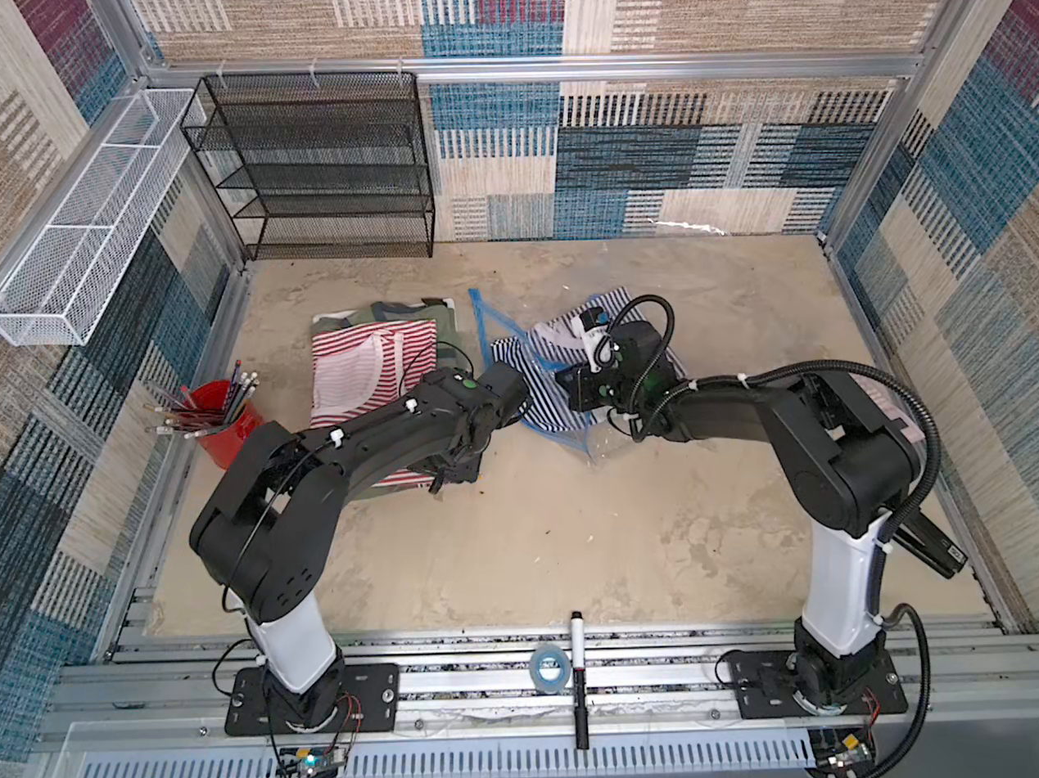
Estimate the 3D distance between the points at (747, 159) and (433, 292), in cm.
62.3
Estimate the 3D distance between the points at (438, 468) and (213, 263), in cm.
68.8
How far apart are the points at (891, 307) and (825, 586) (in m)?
0.657
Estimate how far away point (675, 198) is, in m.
1.194
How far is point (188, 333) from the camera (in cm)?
109.2
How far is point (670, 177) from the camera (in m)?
1.162
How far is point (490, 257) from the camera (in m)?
1.232
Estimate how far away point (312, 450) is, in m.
0.500
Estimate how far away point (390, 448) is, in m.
0.543
